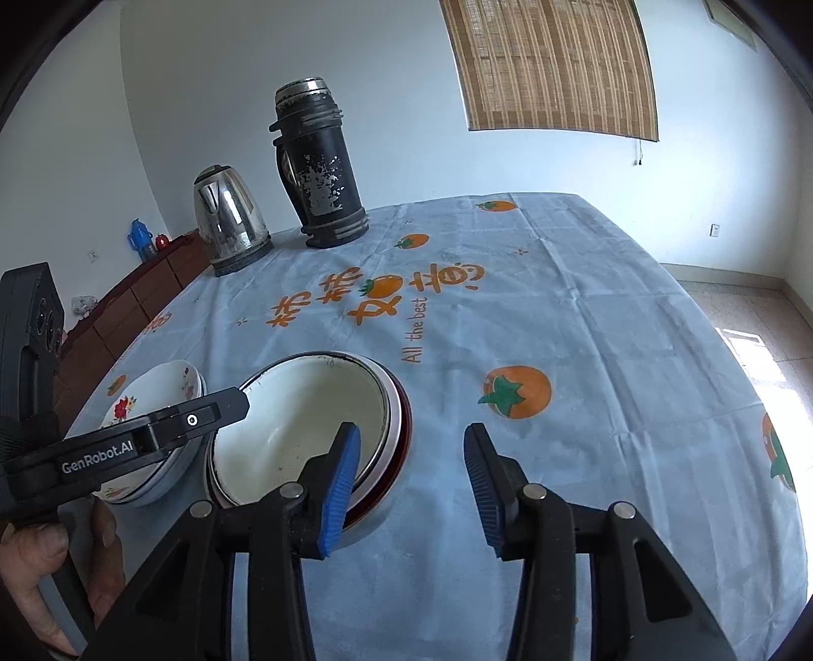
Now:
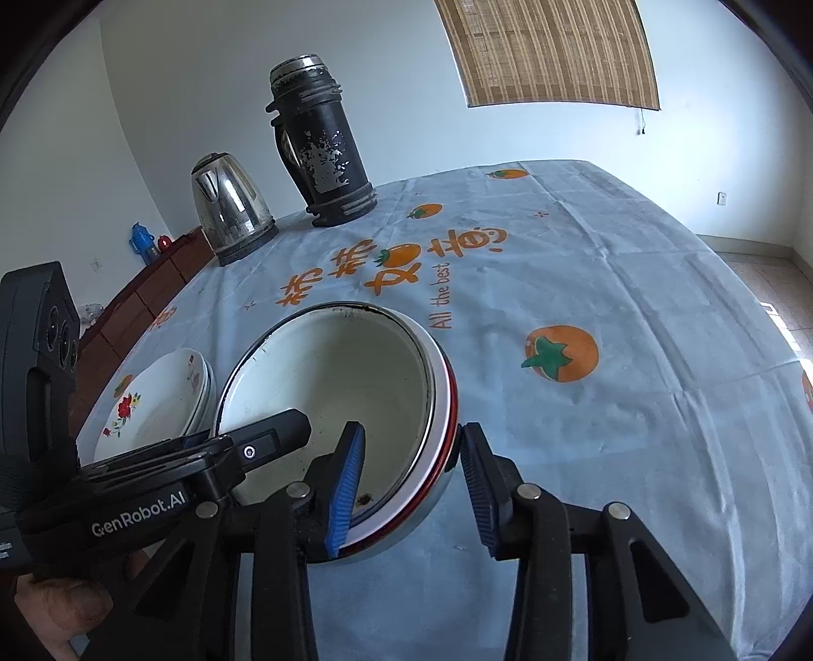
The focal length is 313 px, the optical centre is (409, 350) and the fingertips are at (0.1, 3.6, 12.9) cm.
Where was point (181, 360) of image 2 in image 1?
[176, 371]
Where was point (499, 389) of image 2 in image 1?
[454, 421]
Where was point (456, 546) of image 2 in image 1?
[405, 553]
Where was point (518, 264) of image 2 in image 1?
[490, 303]
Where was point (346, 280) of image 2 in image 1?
[332, 307]
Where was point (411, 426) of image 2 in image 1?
[369, 452]
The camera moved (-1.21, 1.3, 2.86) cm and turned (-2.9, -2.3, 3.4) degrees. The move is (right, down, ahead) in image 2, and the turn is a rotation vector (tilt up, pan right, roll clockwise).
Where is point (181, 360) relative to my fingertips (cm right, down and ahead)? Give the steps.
Same point in image 1: (176, 371)
Lens distortion: too large to triangulate
Depth ≈ 25.0 cm
Right of the camera ≈ -22.7 cm
Down from the camera ≈ 1.0 cm
From the fingertips = (right, down, depth) - fingertips = (-22.7, 1.0, 25.0) - (0.1, 3.6, 12.9) = (-22.8, -2.6, 12.1) cm
Between the fingers? no
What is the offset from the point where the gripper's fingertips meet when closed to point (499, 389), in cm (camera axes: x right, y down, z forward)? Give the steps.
Same point in image 1: (454, 421)
Lens distortion: small
With the camera's turn undone = (454, 421) rotated by (2.9, 2.3, -3.4) degrees = (470, 402)
Shift in x = 470 - 499 = -29 px
Pixels from centre = 470 - 409 = 61 px
Depth = (focal length * move right - pixels from centre * move ahead) / shift = (313 * (-1.21) - 61 * 2.86) / (-29) = (-378.73 - 174.46) / (-29) = -553.19 / (-29) = 19.1 cm
Right of the camera ≈ 5.7 cm
Down from the camera ≈ 2.5 cm
From the fingertips = (right, down, depth) - fingertips = (5.7, 2.5, 19.1) - (0.1, 3.6, 12.9) = (5.6, -1.1, 6.2) cm
Between the fingers? no
